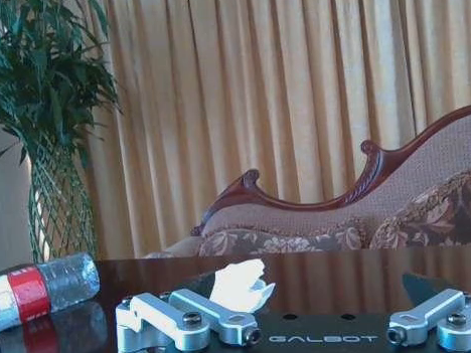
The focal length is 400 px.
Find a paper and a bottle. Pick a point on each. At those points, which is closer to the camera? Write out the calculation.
Paper: at (240, 283), depth ~ 41.1 cm
Bottle: at (33, 292), depth ~ 45.5 cm
Compare the depths: 41.1 < 45.5
Closer to the camera: paper
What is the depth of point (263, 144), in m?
2.408
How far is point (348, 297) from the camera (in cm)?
42.2
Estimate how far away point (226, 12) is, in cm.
235.9
